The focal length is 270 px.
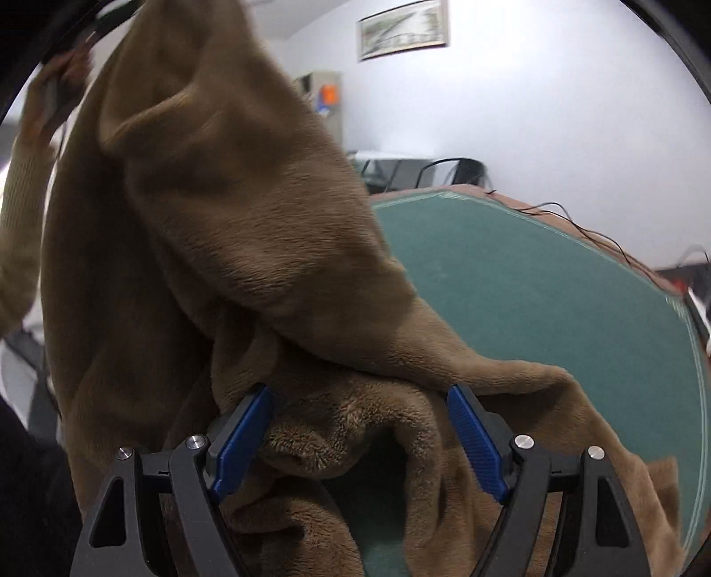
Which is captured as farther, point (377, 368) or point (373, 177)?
point (373, 177)

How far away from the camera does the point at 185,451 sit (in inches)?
2.42

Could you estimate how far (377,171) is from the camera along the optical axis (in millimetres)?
2360

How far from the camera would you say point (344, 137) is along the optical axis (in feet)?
9.763

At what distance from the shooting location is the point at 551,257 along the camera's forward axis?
1.253ft

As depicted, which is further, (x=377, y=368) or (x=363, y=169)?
(x=363, y=169)

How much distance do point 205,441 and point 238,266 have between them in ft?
0.191

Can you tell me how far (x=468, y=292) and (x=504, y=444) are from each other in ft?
0.855

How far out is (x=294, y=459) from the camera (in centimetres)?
9.0

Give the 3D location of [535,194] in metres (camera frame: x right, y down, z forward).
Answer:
(1.334, -0.905, 1.619)

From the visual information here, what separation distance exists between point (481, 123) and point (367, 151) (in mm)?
1424

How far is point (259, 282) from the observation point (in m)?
0.086

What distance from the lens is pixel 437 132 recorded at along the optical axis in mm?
2023

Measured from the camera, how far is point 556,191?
4.814 ft

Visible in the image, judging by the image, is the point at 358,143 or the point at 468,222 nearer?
the point at 468,222

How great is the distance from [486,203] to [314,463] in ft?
2.359

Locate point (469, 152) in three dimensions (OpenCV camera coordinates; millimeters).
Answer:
(935, -1367, 1897)

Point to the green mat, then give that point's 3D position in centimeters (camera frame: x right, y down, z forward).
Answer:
(556, 284), at (27.9, -4.1, 31.5)
